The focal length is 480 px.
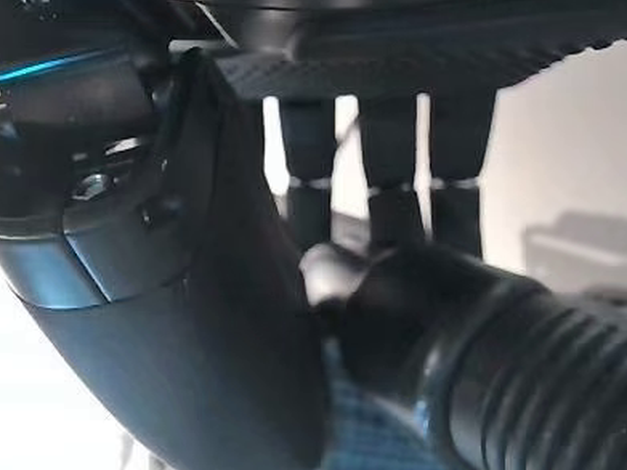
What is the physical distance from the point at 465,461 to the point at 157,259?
0.056 meters

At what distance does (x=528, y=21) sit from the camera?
0.063 metres

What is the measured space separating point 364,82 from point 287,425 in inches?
2.60

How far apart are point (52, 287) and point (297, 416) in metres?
0.046

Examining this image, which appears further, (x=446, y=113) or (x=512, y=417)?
(x=446, y=113)

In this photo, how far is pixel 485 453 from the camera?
71mm

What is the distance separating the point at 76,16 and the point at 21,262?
0.032 m

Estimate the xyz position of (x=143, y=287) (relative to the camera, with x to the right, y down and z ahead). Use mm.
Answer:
(-23, 7, 65)

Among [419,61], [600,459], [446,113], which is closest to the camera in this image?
[600,459]

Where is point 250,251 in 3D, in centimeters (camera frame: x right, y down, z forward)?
(-1.0, 0.3, 7.5)

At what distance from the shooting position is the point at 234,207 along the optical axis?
0.072 m

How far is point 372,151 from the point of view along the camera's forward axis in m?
0.146

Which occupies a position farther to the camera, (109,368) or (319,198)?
(319,198)

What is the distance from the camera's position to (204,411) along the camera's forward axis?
7.8cm

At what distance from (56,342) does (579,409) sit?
0.074 meters

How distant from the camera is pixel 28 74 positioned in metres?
0.063

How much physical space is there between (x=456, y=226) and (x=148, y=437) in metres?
0.103

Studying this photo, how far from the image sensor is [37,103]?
6.5 cm

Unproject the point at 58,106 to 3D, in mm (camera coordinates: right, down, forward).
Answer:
(-34, -17, 65)

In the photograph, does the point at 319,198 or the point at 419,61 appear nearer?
the point at 419,61

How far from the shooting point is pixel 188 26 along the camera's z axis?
71mm

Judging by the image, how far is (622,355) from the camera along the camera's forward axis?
0.065 metres

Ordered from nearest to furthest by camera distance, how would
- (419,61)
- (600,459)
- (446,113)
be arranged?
(600,459), (419,61), (446,113)
